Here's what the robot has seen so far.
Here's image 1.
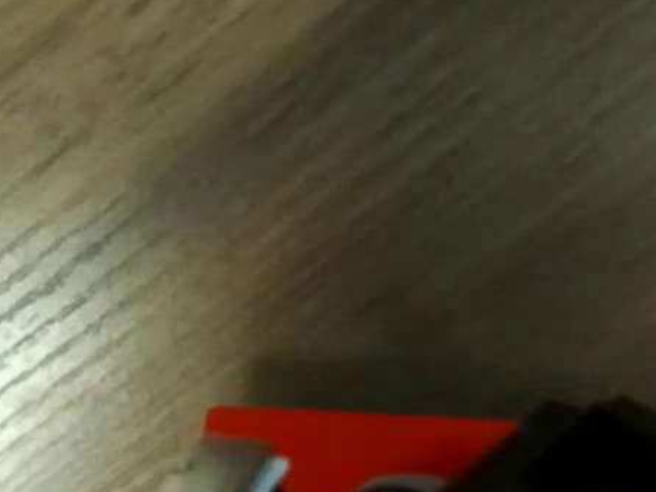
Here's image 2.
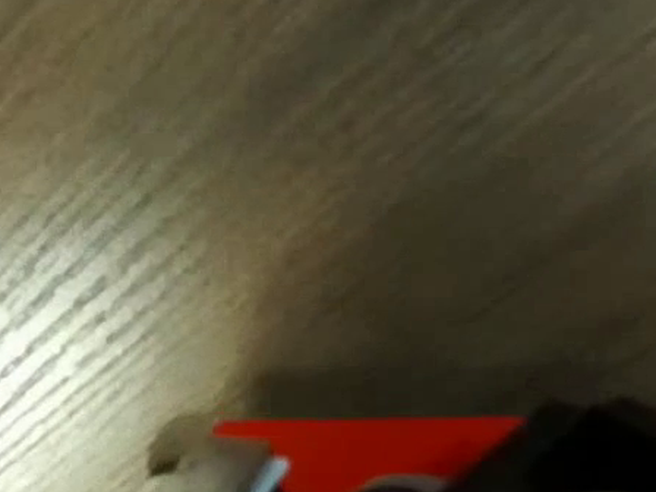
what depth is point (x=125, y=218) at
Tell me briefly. Around 18.1 cm.
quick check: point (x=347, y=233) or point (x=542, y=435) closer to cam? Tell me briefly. The closer one is point (x=542, y=435).
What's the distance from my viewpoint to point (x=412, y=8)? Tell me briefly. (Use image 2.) I'd estimate 15.9 cm.
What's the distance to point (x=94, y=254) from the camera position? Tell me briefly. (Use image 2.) I'd say 18.5 cm.
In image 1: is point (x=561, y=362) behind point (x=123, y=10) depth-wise yep
